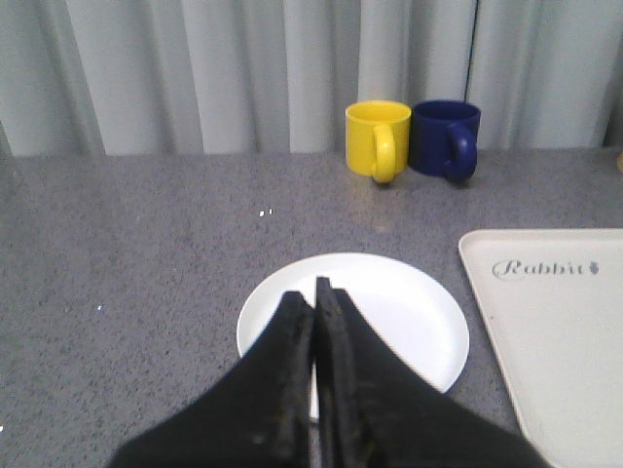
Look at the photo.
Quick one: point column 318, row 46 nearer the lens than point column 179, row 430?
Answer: Nope.
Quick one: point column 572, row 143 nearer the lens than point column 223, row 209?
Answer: Nope.
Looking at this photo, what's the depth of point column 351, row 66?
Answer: Approximately 68.9 cm.
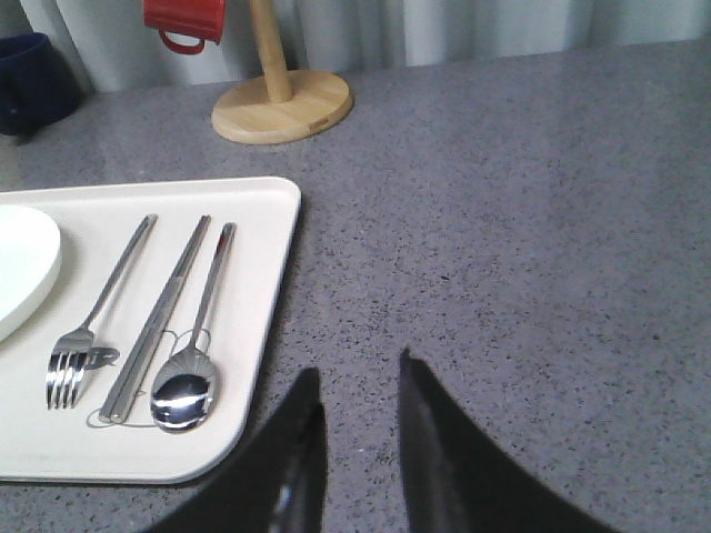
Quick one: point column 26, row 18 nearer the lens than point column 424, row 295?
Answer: Nope.
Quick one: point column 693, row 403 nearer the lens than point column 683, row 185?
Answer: Yep.
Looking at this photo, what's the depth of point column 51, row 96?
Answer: Approximately 61.8 cm.
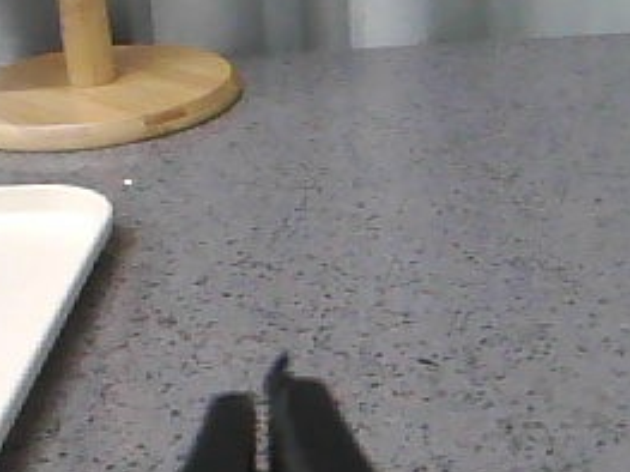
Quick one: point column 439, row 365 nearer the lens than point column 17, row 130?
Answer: Yep.
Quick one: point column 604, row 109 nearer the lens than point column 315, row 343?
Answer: Nope.
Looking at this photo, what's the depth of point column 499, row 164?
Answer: Approximately 48.8 cm.
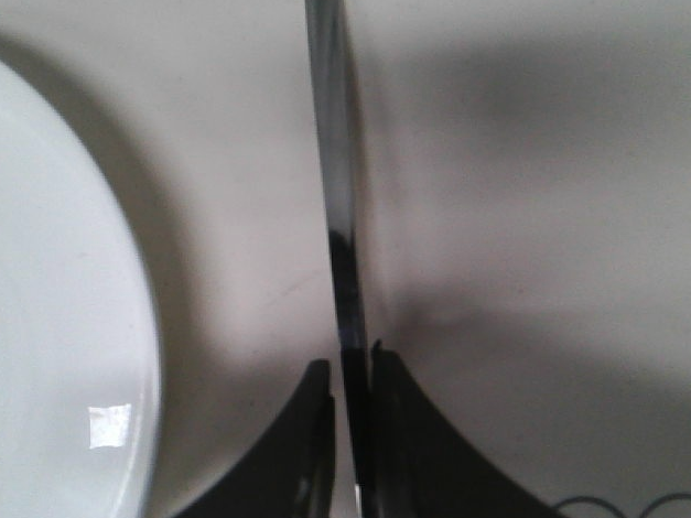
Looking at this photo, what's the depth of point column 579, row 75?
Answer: Approximately 13.2 cm.
